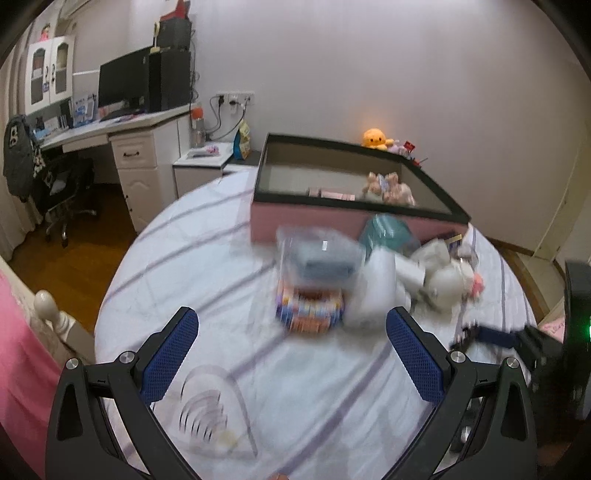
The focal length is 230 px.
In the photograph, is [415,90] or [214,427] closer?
[214,427]

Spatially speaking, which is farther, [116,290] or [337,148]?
[337,148]

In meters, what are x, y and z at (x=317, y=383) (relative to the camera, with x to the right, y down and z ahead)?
(0.018, 0.094, 0.130)

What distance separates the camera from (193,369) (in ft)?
0.415

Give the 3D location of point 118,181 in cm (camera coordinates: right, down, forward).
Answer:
(-153.9, -55.5, 156.9)

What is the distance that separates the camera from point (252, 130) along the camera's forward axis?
1.311 meters

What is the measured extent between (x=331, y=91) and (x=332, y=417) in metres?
1.449

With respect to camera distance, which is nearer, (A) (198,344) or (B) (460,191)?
(A) (198,344)

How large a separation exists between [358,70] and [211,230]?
1358mm

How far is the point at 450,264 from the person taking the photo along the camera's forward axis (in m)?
0.189

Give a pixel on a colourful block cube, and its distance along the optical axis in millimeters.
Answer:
[309, 309], 157 millimeters

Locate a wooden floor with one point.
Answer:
[73,236]

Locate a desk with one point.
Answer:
(141,147)

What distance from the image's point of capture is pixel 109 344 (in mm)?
123

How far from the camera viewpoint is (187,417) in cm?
9.9

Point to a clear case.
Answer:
(317, 254)

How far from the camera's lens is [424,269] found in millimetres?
181

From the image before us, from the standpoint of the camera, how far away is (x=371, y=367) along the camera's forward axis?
5.56 inches

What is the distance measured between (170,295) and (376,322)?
166mm

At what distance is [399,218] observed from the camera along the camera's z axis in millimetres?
222

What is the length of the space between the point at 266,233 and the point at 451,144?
1.665m
